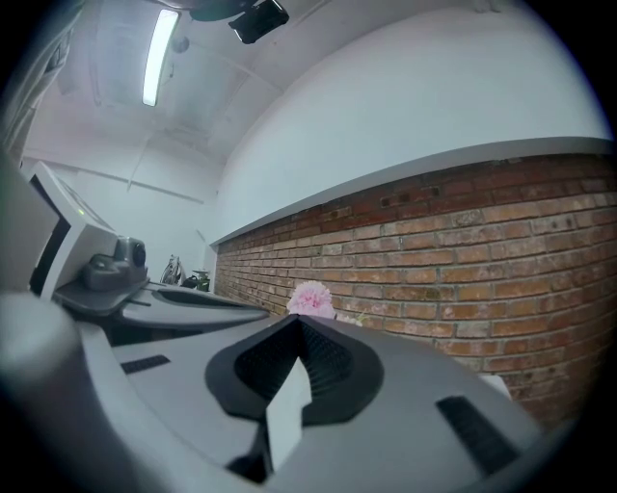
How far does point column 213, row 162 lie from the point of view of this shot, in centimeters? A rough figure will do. Looks like 220 cm.
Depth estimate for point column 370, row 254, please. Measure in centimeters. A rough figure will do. The depth is 54 cm.
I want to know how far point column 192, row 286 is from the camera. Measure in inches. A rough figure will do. About 47 in.
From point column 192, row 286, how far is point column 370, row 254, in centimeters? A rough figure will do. My estimate is 152 cm.
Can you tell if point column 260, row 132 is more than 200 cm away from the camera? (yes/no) no
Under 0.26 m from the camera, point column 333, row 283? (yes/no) no
